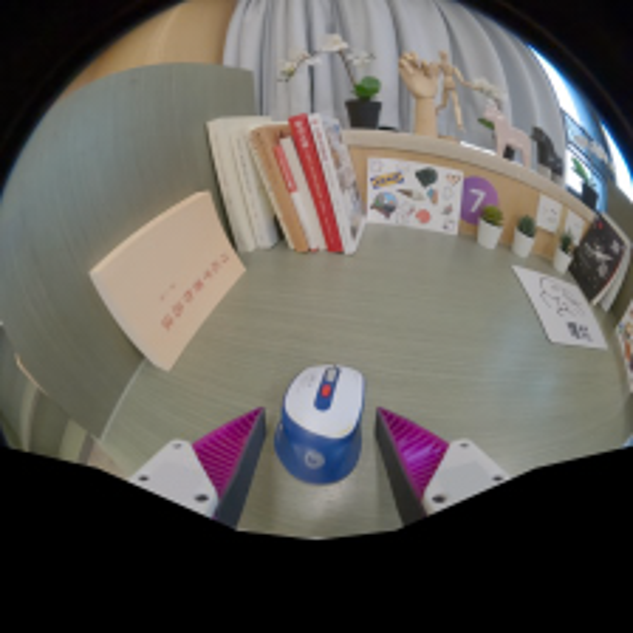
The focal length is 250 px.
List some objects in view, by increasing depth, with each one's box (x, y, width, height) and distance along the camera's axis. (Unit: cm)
blue and white mouse: [274, 365, 91, 118]; 15.8 cm
beige paper folder: [90, 192, 156, 178]; 24.8 cm
book: [288, 113, 57, 139]; 27.8 cm
book: [249, 122, 59, 130]; 29.4 cm
book: [280, 136, 48, 116]; 30.5 cm
book: [206, 119, 51, 133]; 36.4 cm
book: [308, 113, 59, 141]; 38.3 cm
small potted plant: [478, 206, 25, 43]; 39.4 cm
purple round sticker: [461, 175, 36, 48]; 39.8 cm
book: [229, 116, 51, 133]; 42.3 cm
sticker sheet: [367, 158, 96, 77]; 45.3 cm

